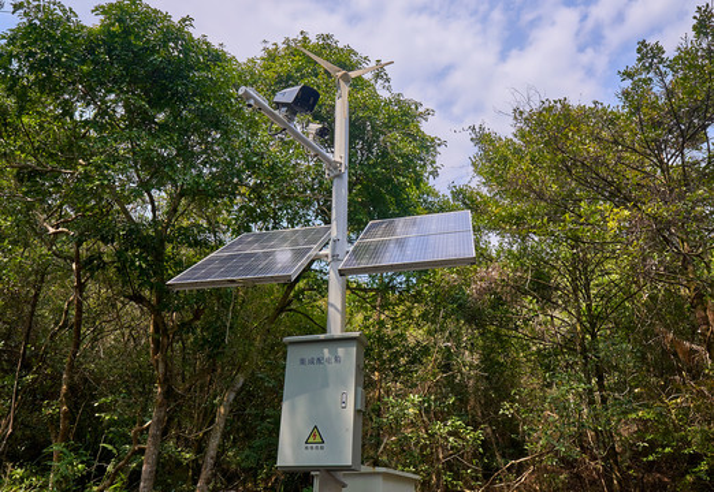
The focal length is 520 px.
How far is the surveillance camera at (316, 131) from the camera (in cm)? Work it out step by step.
Endpoints: (305, 131), (330, 131)
True span ≈ 25.7 cm
Apparent span = 330 - 305 = 25 px
Distance from the camera = focal length * true span / apparent span = 520 * 25.7 / 25 = 534.6 cm
